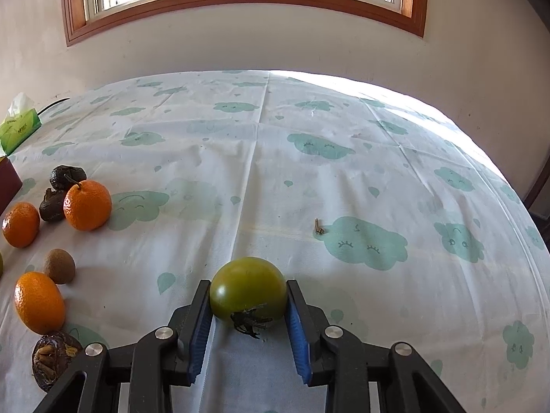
### Please work out how wide the green tomato at x=248, y=288 is. In m, please. Leave out the unit.
0.035

### What depth would a depth sensor at the camera report for the green tomato at x=248, y=288 (m)? Leave out the unit.
0.096

